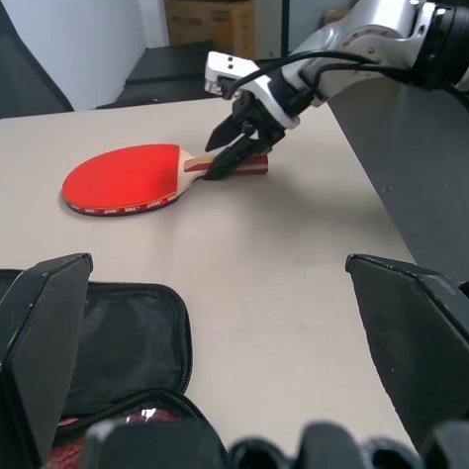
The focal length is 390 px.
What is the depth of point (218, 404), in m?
0.26
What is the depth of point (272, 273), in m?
0.34
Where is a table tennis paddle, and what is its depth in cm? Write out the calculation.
Location: (137, 179)
Opposite edges: (63, 191), (208, 167)
Span in the image = √((208 − 63)² + (191 − 167)²) = 147 px
True span ≈ 18.5 cm
Distance from the camera = focal length × true span ÷ span in the image = 390 × 18.5 ÷ 147 = 49.1 cm
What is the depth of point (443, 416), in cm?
6.6
